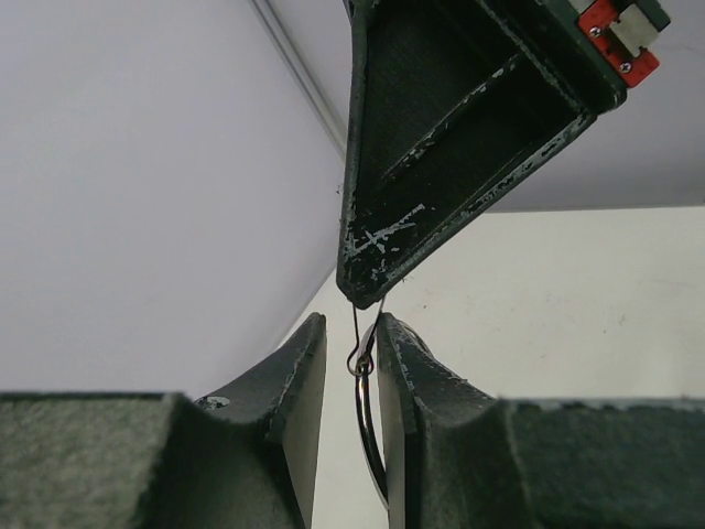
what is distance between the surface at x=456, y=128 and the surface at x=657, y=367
0.464 meters
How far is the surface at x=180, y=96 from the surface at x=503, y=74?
0.694 meters
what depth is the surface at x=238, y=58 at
0.757 meters
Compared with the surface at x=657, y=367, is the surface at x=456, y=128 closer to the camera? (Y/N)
Y
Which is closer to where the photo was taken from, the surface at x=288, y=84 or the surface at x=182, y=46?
the surface at x=182, y=46
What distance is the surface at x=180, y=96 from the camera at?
0.688 meters
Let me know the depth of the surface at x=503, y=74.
0.114 meters
